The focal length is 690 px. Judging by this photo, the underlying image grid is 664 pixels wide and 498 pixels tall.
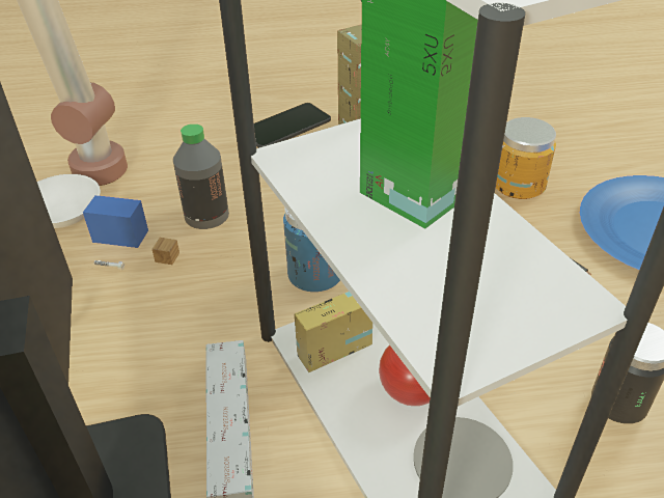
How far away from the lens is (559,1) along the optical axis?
0.934 feet

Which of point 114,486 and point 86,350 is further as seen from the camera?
point 86,350

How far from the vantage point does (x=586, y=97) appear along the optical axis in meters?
1.265

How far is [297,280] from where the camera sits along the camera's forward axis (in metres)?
0.891

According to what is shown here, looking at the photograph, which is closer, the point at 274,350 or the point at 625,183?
the point at 274,350

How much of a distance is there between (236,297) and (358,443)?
0.270m

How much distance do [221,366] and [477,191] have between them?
20.11 inches

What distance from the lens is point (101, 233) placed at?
0.969 meters

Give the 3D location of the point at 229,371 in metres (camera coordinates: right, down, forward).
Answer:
(-0.112, 0.135, 0.763)

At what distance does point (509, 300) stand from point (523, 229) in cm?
8.5

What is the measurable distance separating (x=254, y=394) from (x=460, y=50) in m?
0.458

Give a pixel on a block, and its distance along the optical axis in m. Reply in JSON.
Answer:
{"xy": [115, 221], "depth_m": 0.947}

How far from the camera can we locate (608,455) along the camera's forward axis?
28.22 inches

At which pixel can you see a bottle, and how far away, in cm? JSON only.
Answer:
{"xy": [200, 180], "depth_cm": 94.5}

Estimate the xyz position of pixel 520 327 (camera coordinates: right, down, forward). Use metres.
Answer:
(0.134, 0.056, 0.495)

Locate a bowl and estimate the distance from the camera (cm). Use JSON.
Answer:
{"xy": [67, 197], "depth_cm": 105.5}

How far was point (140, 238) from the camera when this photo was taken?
3.207 feet

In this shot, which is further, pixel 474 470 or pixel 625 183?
pixel 625 183

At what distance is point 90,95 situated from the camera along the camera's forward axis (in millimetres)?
1016

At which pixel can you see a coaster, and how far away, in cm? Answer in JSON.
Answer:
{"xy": [473, 462], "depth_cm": 70.0}

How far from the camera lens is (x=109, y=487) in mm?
673
